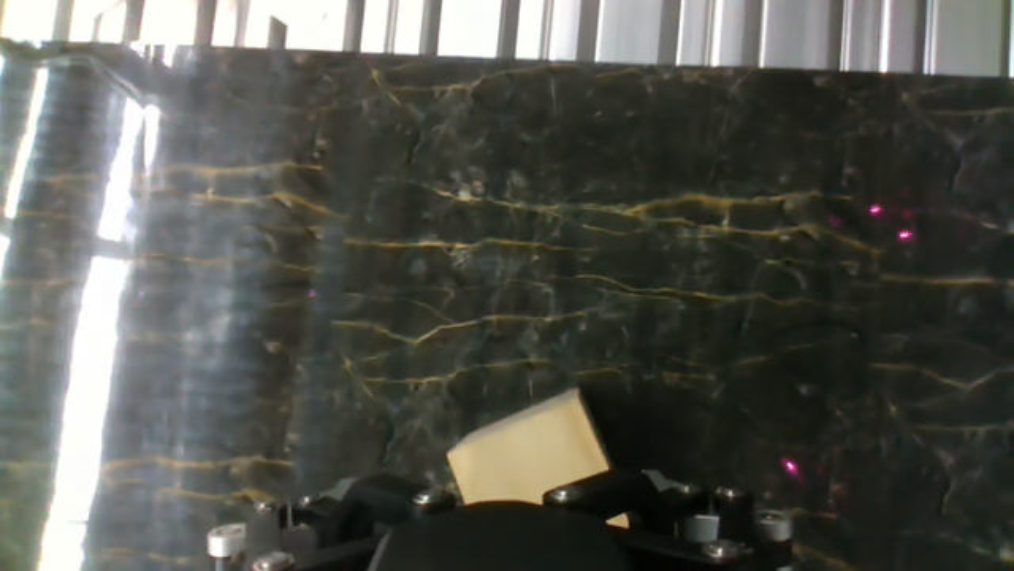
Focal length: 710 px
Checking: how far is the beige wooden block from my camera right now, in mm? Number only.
279

